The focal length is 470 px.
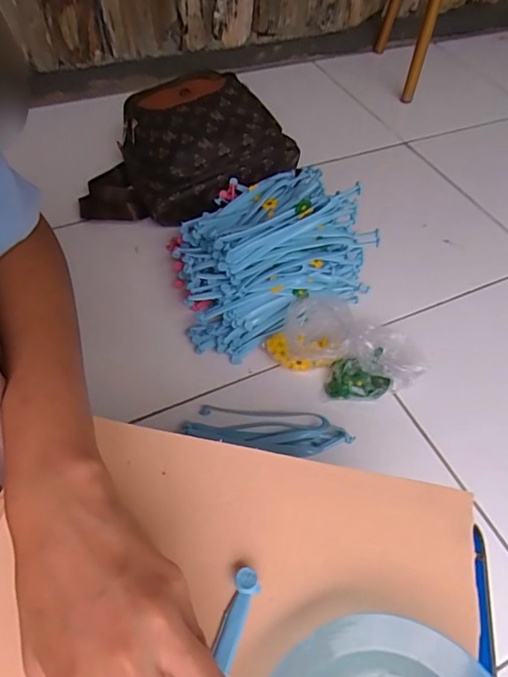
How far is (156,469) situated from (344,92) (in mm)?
1024

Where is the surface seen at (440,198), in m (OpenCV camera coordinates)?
(0.367, -0.276, 0.925)

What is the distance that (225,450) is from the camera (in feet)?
1.028

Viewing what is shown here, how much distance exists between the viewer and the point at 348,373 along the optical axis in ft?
1.992

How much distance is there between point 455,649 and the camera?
236mm

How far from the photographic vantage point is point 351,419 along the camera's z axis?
622 mm

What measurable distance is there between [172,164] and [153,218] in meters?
0.102

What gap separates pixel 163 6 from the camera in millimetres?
944

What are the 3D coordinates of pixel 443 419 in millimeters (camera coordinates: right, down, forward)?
(355, 151, 879)

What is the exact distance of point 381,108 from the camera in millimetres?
1043

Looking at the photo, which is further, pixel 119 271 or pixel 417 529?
pixel 119 271

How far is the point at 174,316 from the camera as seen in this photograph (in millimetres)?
694

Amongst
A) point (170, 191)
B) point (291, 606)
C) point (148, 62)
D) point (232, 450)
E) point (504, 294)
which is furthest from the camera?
point (148, 62)

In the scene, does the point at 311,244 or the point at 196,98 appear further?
the point at 196,98

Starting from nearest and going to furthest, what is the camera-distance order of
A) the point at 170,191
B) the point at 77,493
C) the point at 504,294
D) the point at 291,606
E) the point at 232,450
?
the point at 77,493
the point at 291,606
the point at 232,450
the point at 170,191
the point at 504,294

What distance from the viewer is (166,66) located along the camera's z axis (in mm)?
1009

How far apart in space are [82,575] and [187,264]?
480mm

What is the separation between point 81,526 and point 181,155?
60.3 centimetres

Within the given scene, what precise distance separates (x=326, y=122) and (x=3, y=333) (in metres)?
1.069

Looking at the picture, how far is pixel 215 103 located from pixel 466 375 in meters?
0.637

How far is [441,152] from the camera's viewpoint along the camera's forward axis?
1.032 meters

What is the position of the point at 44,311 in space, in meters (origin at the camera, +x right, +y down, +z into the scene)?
(-0.126, -0.016, 0.282)
